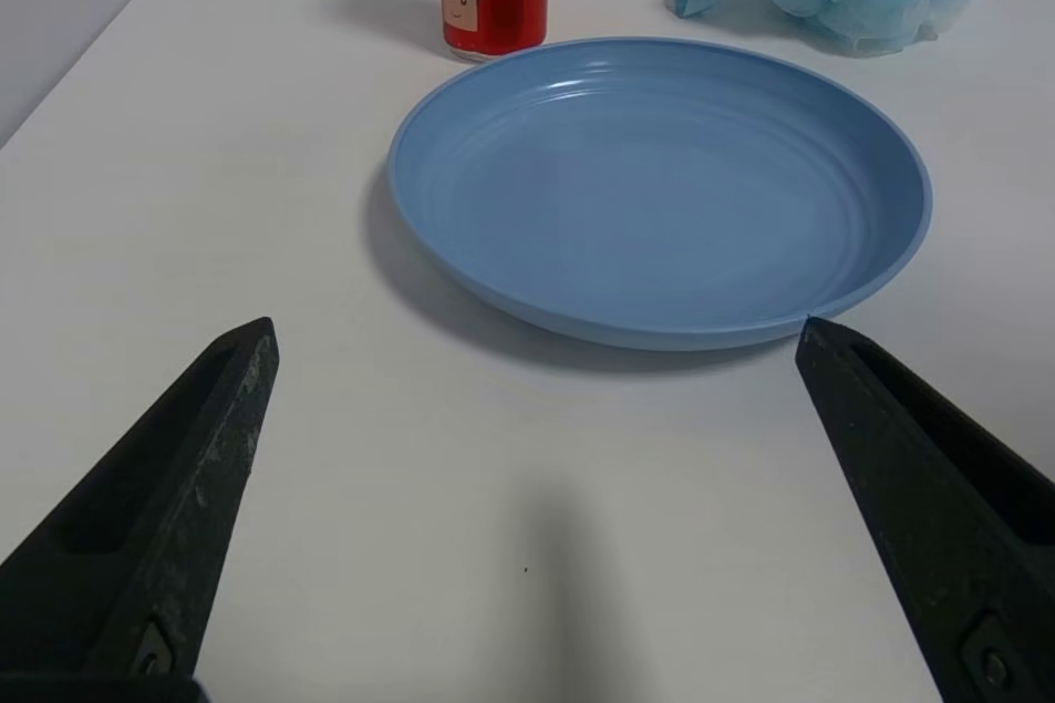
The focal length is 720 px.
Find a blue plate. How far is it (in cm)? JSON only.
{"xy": [663, 194], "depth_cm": 29.0}
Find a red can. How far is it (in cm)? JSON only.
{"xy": [496, 20], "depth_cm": 37.1}
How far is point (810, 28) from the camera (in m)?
0.40
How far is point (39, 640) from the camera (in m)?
0.06
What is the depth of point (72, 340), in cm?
25.4
